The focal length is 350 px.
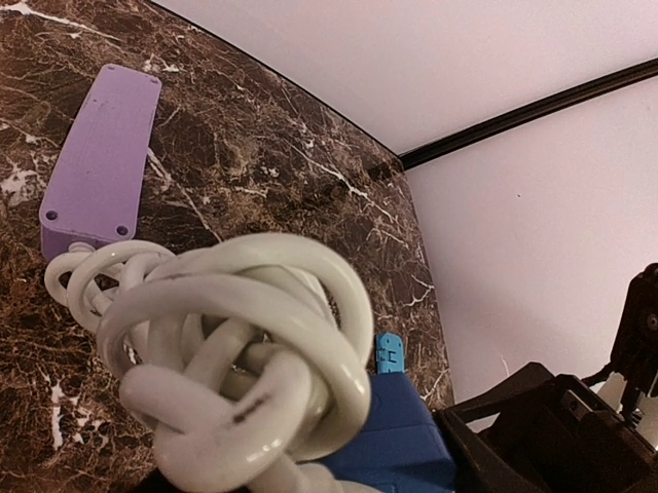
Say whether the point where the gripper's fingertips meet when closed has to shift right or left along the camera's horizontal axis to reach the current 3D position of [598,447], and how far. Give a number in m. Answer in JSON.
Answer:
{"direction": "right", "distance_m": 0.127}

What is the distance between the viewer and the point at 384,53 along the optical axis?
1.583 ft

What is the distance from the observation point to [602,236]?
1.847 feet

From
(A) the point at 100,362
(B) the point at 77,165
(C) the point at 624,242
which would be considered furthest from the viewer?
(C) the point at 624,242

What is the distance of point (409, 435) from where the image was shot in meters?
0.073

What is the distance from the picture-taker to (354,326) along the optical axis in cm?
7.0

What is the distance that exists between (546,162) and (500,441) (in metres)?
0.696

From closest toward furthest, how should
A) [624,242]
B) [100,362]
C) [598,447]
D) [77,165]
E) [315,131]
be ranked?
[598,447] → [77,165] → [100,362] → [315,131] → [624,242]

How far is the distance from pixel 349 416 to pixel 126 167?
0.172 m

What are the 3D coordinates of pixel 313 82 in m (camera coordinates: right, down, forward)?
(-0.011, -0.265, 0.526)

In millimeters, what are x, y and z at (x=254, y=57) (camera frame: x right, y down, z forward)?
(-92, -267, 439)

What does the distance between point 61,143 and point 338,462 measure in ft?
0.827

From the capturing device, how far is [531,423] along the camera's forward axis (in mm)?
158

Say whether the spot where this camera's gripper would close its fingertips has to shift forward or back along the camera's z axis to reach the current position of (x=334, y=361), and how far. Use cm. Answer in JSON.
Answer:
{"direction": "back", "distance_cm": 3.3}

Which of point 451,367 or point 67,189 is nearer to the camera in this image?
point 67,189

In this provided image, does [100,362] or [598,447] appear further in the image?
[100,362]

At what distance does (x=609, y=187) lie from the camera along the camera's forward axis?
1.834 ft

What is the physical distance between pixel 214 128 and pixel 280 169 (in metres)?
0.094

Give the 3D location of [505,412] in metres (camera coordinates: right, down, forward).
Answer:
(0.098, 0.087, 0.155)

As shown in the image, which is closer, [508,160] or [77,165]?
[77,165]

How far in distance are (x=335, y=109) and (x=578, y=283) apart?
0.598m

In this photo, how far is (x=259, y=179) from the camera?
357mm

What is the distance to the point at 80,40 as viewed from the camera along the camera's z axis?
0.697 feet

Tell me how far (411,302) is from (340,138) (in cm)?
29.9

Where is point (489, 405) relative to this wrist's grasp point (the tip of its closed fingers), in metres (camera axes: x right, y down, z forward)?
(0.078, 0.021, 0.051)

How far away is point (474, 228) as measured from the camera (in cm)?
74.2

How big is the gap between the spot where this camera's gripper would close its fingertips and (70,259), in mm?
127
